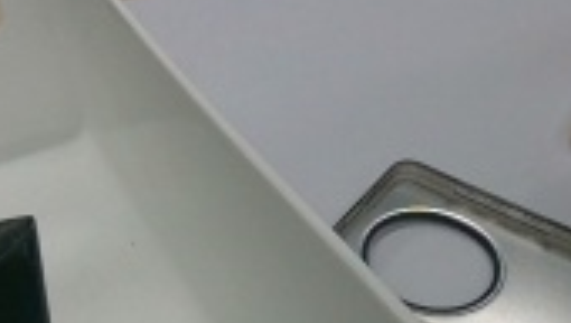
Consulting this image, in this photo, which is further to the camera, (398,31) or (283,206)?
(398,31)

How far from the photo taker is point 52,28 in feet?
1.02

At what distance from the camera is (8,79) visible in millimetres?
318

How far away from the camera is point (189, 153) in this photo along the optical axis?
0.703 feet

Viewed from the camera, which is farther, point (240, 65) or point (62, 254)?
point (240, 65)

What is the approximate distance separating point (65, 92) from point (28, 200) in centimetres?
5.2

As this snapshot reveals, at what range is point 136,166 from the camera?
0.28m

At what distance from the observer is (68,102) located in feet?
1.09

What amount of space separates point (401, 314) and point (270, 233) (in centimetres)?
5.2

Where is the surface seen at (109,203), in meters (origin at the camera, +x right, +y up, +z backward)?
(-0.071, -0.017, -0.304)

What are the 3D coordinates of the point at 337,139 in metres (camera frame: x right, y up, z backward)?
(0.025, 0.010, -0.345)

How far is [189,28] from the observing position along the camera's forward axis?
1.423ft

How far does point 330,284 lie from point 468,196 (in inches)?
6.57

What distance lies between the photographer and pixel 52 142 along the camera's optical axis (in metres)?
0.34

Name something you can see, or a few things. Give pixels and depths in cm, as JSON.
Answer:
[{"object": "white bin", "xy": [139, 254], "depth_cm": 28.1}]

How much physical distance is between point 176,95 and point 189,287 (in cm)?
7.9

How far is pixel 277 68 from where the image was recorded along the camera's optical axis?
39.7cm

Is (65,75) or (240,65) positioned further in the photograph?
(240,65)
